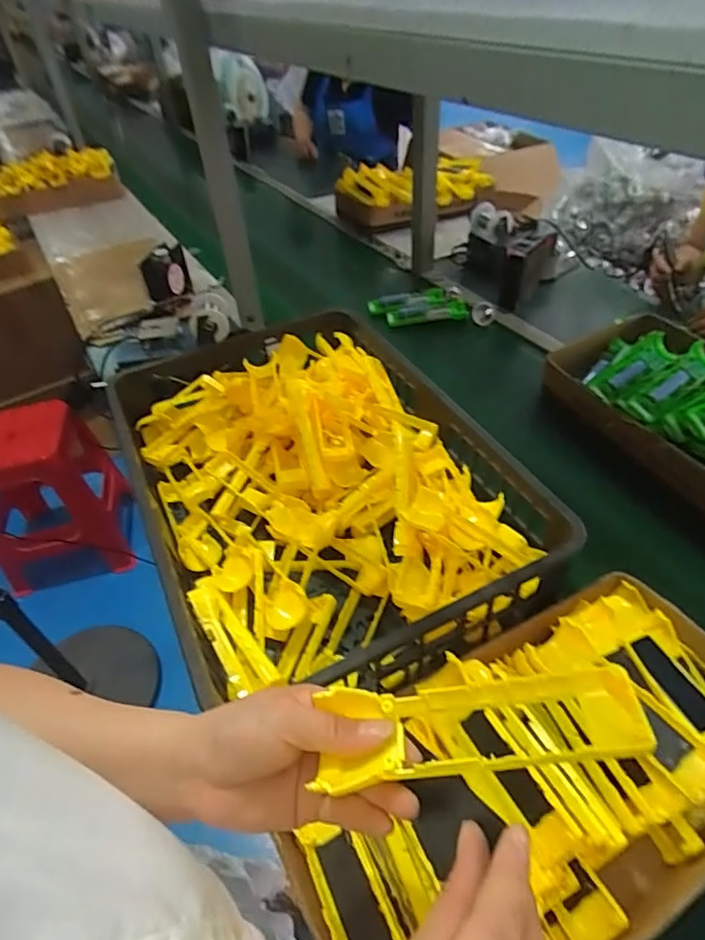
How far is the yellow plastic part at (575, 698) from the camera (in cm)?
27.8
